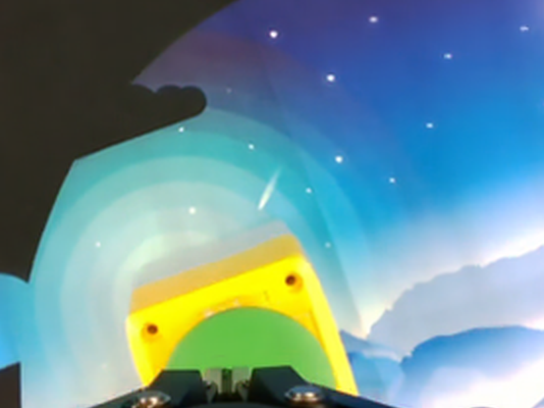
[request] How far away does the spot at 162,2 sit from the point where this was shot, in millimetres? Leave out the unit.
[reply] 360
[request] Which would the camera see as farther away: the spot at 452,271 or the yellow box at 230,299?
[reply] spot at 452,271
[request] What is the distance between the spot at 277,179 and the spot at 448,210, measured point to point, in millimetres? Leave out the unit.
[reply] 75
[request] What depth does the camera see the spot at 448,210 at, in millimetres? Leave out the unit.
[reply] 387
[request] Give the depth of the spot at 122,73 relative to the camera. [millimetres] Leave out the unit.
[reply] 363
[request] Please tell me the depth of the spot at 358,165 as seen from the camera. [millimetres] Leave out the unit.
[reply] 379
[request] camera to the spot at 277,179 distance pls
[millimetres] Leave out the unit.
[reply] 377
